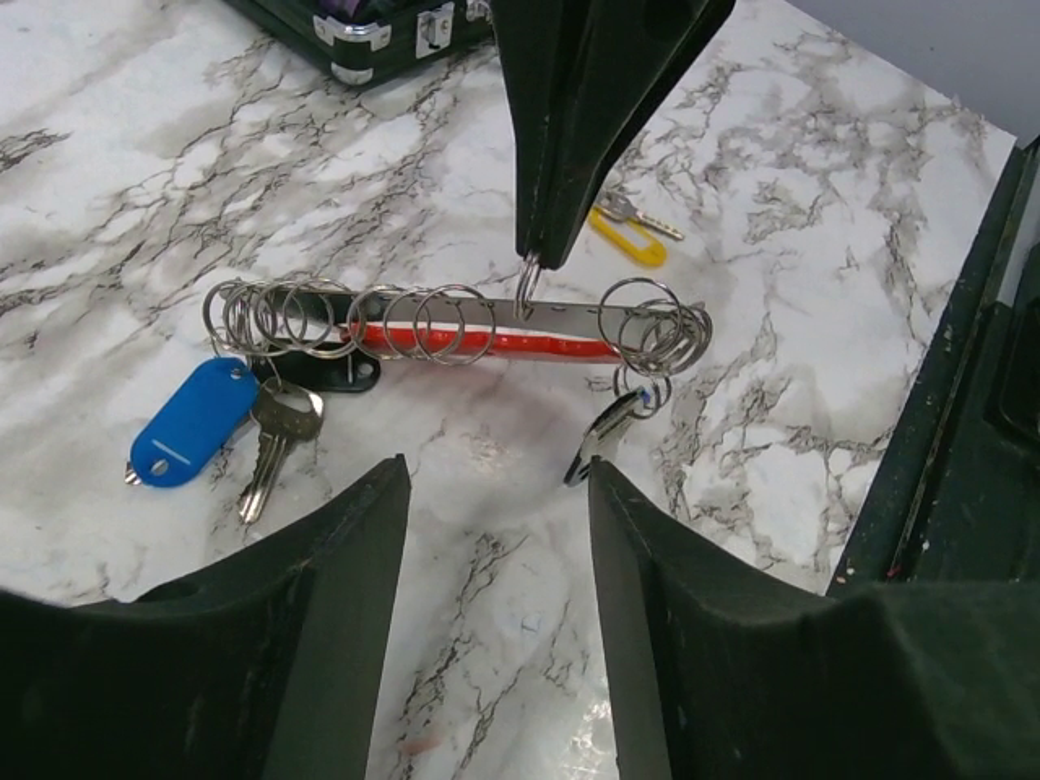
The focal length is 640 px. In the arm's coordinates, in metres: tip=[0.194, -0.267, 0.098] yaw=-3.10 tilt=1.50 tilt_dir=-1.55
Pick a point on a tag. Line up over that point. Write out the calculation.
Tag: at (605, 434)
Spot straight below the gripper: (449, 593)
Gap right in the image ≈ 0.059 m
Gap up in the image ≈ 0.070 m
Image right, in the arm's axes = (cos(yaw), sin(yaw)) = (cos(-3.10), sin(-3.10)) = (-0.999, -0.042)
Image up, in the arm's axes = (-sin(yaw), cos(yaw)) = (0.042, -0.999)
Move = gap right × image right + gap up × image up = 0.059 × (-0.999, -0.042) + 0.070 × (0.042, -0.999) = (-0.056, -0.072) m
Goal = tip + move = (0.194, -0.267) + (-0.056, -0.072) = (0.138, -0.339) m
Length of the move = √((-0.056)² + (-0.072)²) = 0.091 m
Lined up before moving (within 0.02 m)? 0.091 ≥ 0.02, so no
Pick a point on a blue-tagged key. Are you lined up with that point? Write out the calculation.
Blue-tagged key: at (207, 407)
Spot straight below the gripper: (449, 593)
Gap right in the image ≈ -0.089 m
Gap up in the image ≈ 0.052 m
Image right, in the arm's axes = (cos(yaw), sin(yaw)) = (cos(-3.10), sin(-3.10)) = (-0.999, -0.042)
Image up, in the arm's axes = (-sin(yaw), cos(yaw)) = (0.042, -0.999)
Move = gap right × image right + gap up × image up = -0.089 × (-0.999, -0.042) + 0.052 × (0.042, -0.999) = (0.091, -0.048) m
Goal = tip + move = (0.194, -0.267) + (0.091, -0.048) = (0.285, -0.315) m
Length of the move = √(0.091² + (-0.048)²) = 0.103 m
Lined up (within 0.02 m)? 0.103 ≥ 0.02, so no
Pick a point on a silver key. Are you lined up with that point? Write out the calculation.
Silver key: at (286, 426)
Spot straight below the gripper: (449, 593)
Gap right in the image ≈ -0.064 m
Gap up in the image ≈ 0.054 m
Image right, in the arm's axes = (cos(yaw), sin(yaw)) = (cos(-3.10), sin(-3.10)) = (-0.999, -0.042)
Image up, in the arm's axes = (-sin(yaw), cos(yaw)) = (0.042, -0.999)
Move = gap right × image right + gap up × image up = -0.064 × (-0.999, -0.042) + 0.054 × (0.042, -0.999) = (0.066, -0.051) m
Goal = tip + move = (0.194, -0.267) + (0.066, -0.051) = (0.260, -0.318) m
Length of the move = √(0.066² + (-0.051)²) = 0.083 m
Lined up (within 0.02 m)? 0.083 ≥ 0.02, so no
